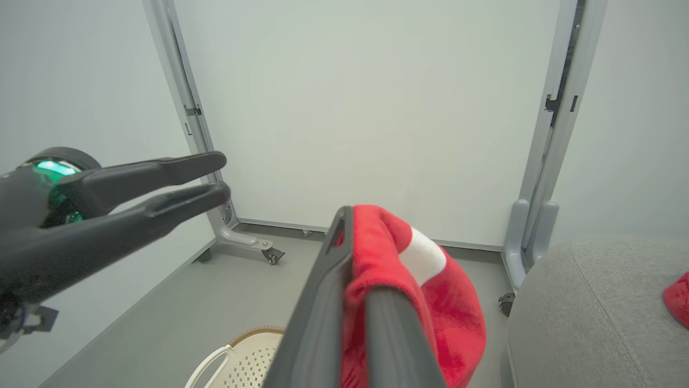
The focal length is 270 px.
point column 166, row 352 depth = 24.8 in.
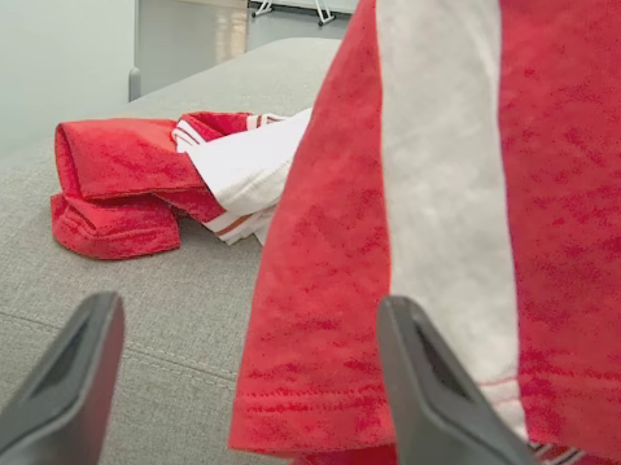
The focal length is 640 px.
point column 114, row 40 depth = 50.4 in.
